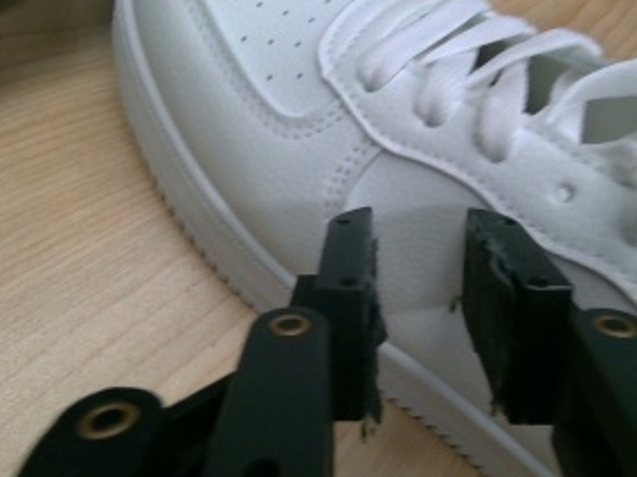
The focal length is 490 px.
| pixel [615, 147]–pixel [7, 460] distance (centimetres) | 15.2 |
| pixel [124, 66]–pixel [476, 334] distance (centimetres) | 12.1 |
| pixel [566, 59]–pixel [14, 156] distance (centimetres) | 15.3 |
